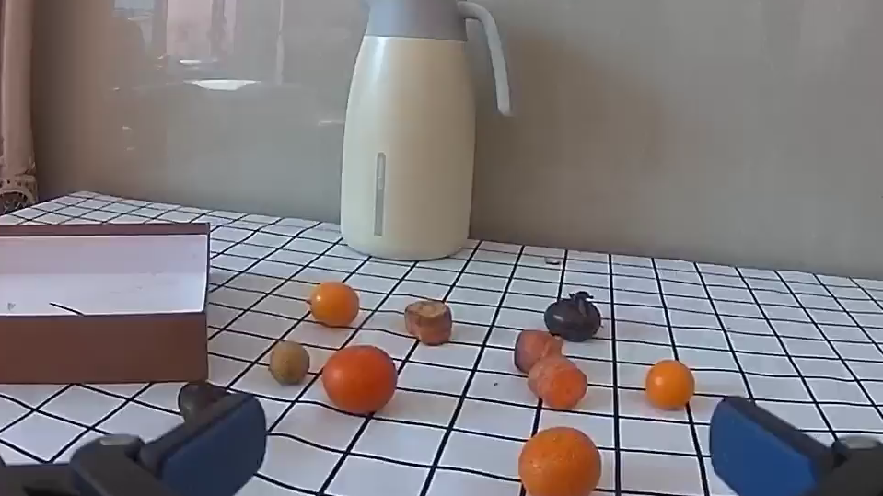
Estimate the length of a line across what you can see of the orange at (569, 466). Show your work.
Actual size ≈ 3.9 cm
Opposite edges: (518, 466), (600, 466)
Size in the image = 600 - 518 = 82 px
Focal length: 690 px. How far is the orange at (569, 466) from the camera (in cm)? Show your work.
Distance from the camera = focal length * actual size / size in the image = 690 * 3.9 / 82 = 32.8 cm
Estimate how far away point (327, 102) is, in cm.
79.6
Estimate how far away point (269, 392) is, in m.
0.405
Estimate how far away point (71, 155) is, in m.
0.862
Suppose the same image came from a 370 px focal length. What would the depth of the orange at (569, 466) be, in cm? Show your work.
Distance from the camera = focal length * actual size / size in the image = 370 * 3.9 / 82 = 17.6 cm
